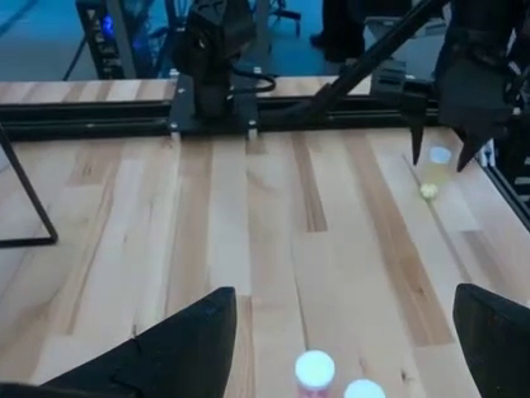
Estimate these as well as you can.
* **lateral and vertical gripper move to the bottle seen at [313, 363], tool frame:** Left 0.7 cm, down 11.9 cm.
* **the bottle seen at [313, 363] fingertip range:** 17.8 cm.
